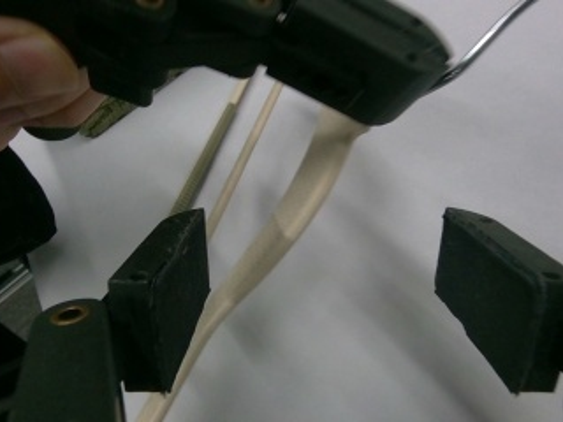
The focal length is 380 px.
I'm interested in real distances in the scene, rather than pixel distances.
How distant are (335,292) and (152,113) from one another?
20.1cm

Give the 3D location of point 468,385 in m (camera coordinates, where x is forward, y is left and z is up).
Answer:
(0.120, -0.060, -0.056)

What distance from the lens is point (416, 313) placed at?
0.138 metres

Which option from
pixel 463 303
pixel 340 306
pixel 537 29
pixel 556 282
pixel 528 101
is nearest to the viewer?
pixel 556 282

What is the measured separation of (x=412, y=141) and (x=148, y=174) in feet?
0.516

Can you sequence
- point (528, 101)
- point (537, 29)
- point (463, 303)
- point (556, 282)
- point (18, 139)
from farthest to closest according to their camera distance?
1. point (18, 139)
2. point (537, 29)
3. point (528, 101)
4. point (463, 303)
5. point (556, 282)

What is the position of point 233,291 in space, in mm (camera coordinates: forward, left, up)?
(165, 21, -35)

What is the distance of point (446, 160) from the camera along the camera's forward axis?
6.76 inches

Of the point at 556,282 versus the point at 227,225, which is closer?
the point at 556,282

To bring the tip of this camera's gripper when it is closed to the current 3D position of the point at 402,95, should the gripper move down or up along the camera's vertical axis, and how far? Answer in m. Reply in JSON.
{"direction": "up", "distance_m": 0.035}

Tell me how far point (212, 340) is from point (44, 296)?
11.2 centimetres

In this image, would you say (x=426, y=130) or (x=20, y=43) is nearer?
(x=20, y=43)

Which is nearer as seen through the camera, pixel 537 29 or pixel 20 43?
pixel 20 43

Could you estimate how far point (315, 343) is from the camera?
0.144 metres

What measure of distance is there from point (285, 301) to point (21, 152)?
27.9 centimetres

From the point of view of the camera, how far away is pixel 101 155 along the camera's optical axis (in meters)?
0.272

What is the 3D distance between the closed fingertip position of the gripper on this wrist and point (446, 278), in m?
0.036

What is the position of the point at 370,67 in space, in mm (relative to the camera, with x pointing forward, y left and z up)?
(91, -21, 34)

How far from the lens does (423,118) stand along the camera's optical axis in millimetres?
190

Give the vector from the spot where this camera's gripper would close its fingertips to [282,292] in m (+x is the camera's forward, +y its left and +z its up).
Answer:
(0.049, 0.011, -0.028)

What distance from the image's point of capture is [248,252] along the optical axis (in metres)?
0.172

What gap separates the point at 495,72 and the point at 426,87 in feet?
0.424

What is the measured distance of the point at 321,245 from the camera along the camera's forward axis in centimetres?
16.9

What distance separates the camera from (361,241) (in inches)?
6.40

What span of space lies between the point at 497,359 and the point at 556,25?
0.657 ft

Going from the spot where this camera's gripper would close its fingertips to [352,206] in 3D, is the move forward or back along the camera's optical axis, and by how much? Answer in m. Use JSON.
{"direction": "forward", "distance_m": 0.063}

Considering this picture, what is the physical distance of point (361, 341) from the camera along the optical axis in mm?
139
